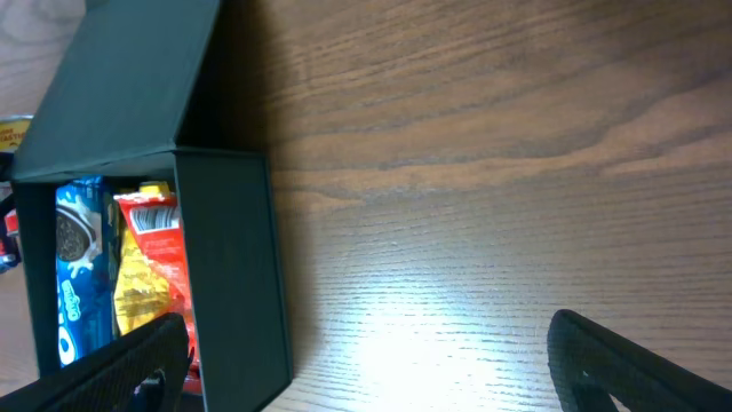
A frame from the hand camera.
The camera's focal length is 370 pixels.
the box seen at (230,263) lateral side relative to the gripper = Left
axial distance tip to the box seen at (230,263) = 5.1 inches
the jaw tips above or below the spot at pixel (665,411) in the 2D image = Above
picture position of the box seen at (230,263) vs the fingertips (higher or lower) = Higher
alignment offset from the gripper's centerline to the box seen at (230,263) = 3.4 inches to the left, 2.5 inches down
